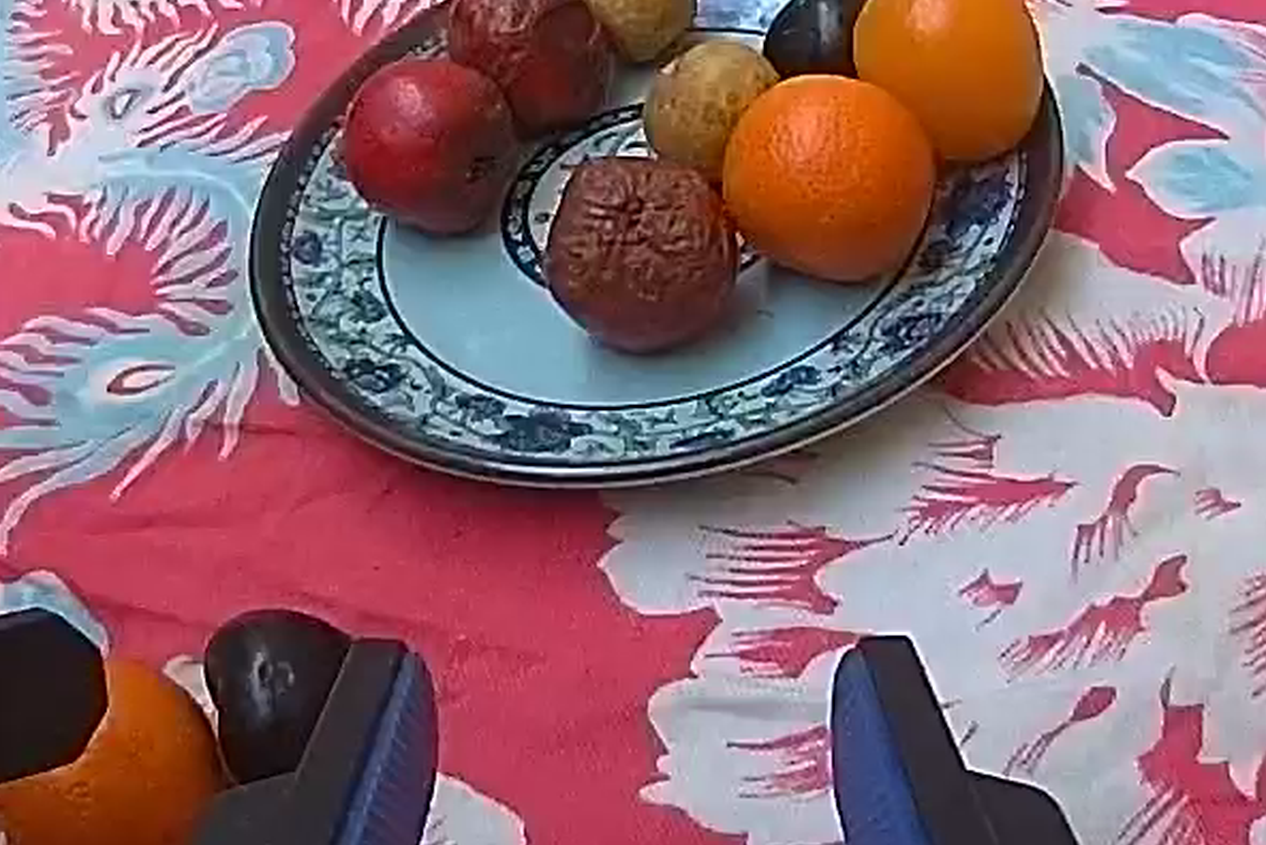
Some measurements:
Query: If the robot grabbed the wrinkled red fruit located at (428, 129) when it meant to grab the brown round fruit located at (642, 255), did it err to the left or right?
Result: Left.
Query: When passing the brown round fruit located at (642, 255) over to the wrinkled red fruit located at (428, 129), does the object travel rightward in the photo?
Result: No.
